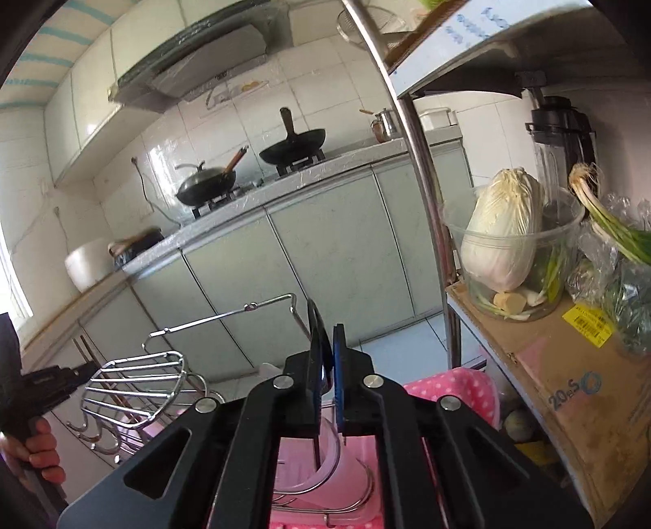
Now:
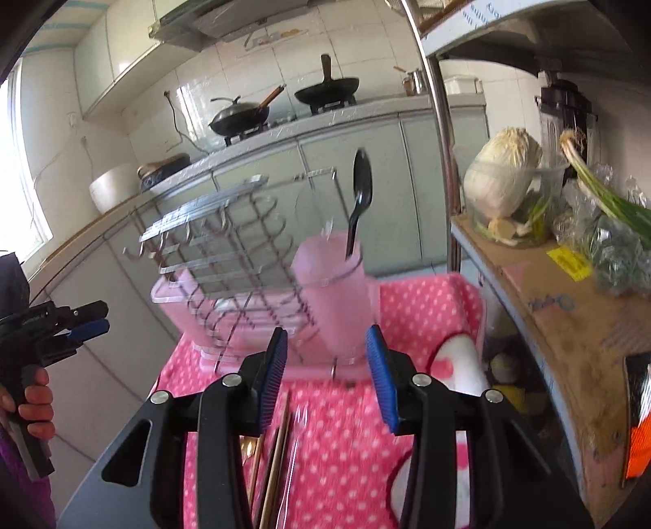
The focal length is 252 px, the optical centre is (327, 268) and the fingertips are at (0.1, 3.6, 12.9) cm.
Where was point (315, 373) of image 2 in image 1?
[307, 520]
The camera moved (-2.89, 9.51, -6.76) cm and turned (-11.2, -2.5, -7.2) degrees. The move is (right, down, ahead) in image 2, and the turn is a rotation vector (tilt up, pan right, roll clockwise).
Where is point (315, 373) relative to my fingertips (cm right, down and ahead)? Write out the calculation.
Same point in image 1: (307, 520)
Lens distortion: too large to triangulate
Depth by eye ≈ 27.1 cm
Right of the camera ≈ -1.3 cm
Down from the camera ≈ 12.1 cm
From the fingertips = (right, down, depth) - fingertips = (-1.3, 12.1, 27.1) - (0.1, 3.6, 12.9) = (-1.4, 8.5, 14.2) cm
Is that point where the fingertips would close? no
